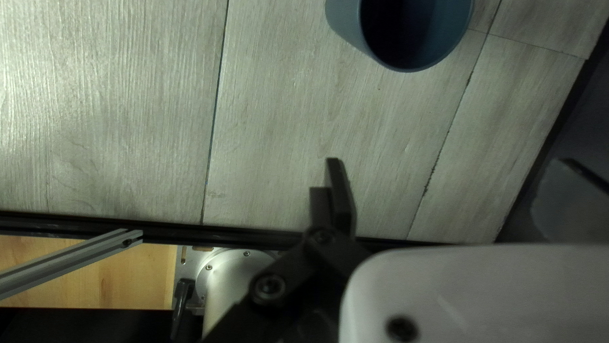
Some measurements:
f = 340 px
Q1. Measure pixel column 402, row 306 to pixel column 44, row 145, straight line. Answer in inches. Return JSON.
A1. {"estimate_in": 17.2}

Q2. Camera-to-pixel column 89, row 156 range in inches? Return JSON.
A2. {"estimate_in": 15.4}

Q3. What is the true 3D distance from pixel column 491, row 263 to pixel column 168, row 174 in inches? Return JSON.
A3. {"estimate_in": 15.6}

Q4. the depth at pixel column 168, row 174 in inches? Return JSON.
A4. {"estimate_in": 16.5}

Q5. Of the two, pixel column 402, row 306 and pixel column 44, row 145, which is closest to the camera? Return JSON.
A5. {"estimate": "pixel column 402, row 306"}

